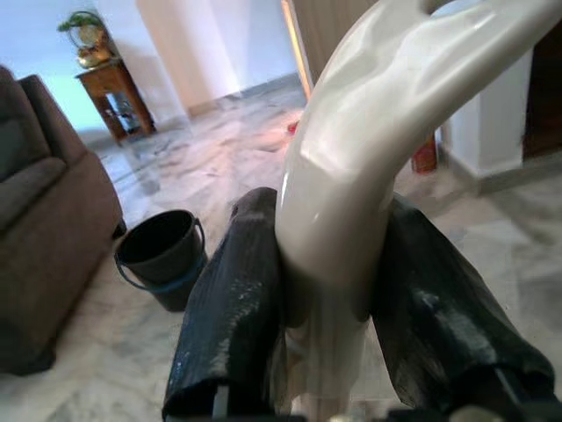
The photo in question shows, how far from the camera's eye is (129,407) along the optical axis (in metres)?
0.967

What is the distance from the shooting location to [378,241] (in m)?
0.064

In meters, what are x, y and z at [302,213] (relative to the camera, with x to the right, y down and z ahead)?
(0.004, 0.001, 0.061)

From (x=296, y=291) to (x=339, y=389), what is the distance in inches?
2.07

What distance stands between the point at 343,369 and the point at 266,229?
0.168 ft

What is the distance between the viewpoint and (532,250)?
0.984 m

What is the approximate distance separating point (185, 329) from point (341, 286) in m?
0.029

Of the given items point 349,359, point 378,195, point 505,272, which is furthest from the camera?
point 505,272

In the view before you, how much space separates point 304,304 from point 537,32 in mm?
61

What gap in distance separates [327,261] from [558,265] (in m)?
1.145

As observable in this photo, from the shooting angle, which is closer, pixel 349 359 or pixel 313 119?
pixel 313 119

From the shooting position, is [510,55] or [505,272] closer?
[510,55]

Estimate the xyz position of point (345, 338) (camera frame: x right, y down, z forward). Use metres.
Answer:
(0.015, 0.030, 0.080)

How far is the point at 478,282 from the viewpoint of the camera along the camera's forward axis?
0.061m

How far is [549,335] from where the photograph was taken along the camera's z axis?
84.0cm

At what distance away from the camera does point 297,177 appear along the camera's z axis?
0.203ft

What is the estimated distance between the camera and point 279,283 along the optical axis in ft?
0.201

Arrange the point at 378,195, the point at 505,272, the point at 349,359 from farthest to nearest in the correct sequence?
the point at 505,272 > the point at 349,359 > the point at 378,195

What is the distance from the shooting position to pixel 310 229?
0.198ft

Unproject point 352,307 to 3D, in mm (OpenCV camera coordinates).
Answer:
(15, 21, 73)

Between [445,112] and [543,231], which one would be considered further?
[543,231]

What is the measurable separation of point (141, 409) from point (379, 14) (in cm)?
113.8

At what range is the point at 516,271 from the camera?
0.954m
